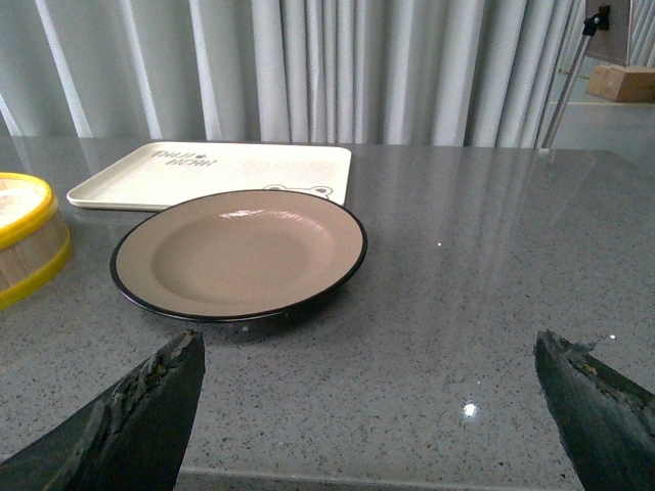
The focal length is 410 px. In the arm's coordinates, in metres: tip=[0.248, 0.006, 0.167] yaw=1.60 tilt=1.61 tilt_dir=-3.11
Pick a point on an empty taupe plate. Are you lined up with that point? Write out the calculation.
Empty taupe plate: at (338, 220)
Going straight down, the gripper lands: below the image
Gap right in the image ≈ -0.002 m
Gap up in the image ≈ 0.304 m
Image right, in the arm's axes = (cos(yaw), sin(yaw)) = (cos(1.60), sin(1.60)) = (-0.029, 1.000)
Image up, in the arm's axes = (-sin(yaw), cos(yaw)) = (-1.000, -0.029)
Move = gap right * image right + gap up * image up = -0.002 * (-0.029, 1.000) + 0.304 * (-1.000, -0.029) = (-0.304, -0.011) m
Goal = tip + move = (0.248, 0.006) + (-0.304, -0.011) = (-0.056, -0.005) m
Distance to move = sqrt((-0.304)^2 + (-0.011)^2) = 0.304 m
Lined up (within 0.02 m)? 0.304 >= 0.02, so no
